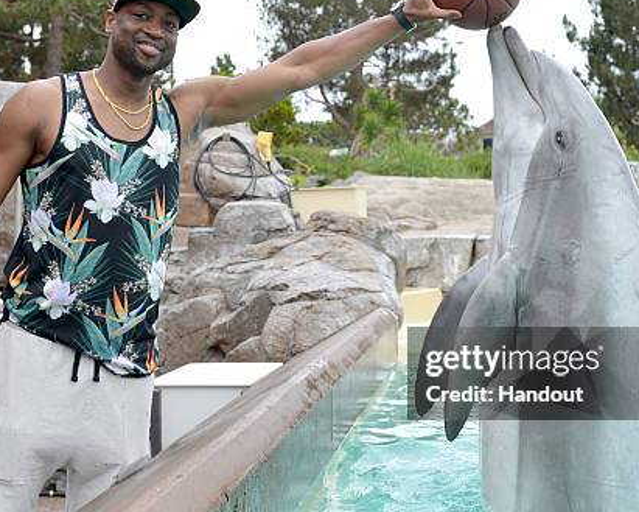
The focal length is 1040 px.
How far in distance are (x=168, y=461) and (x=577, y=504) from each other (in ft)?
4.32

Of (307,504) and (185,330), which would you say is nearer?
(307,504)

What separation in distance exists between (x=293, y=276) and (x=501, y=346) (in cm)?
547

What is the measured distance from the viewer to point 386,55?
135ft

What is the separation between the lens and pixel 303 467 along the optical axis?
4059 millimetres

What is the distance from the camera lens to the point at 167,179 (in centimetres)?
257

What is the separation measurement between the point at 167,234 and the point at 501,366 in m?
1.25

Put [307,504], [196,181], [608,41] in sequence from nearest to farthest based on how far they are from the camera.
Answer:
[307,504], [196,181], [608,41]

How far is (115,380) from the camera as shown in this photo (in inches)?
97.9

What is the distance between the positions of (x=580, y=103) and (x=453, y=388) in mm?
1055

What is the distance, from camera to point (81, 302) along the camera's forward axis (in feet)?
7.99

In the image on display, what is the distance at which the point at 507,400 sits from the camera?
3.37 m

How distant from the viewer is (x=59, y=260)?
244cm

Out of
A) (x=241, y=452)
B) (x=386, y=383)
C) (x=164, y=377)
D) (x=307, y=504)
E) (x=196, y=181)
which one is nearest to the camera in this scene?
(x=241, y=452)

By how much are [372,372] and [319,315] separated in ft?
4.69

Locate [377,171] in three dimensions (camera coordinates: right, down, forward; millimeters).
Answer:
(1404, -2050, 25463)

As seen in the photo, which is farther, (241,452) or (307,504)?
(307,504)

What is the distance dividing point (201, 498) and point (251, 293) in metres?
6.20

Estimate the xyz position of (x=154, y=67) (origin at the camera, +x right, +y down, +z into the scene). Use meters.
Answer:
(-0.41, -0.46, 2.56)

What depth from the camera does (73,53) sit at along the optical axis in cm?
3062

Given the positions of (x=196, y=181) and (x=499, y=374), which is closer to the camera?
(x=499, y=374)

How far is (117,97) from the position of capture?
2554mm

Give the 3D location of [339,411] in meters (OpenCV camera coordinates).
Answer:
(0.10, 0.77, 5.21)
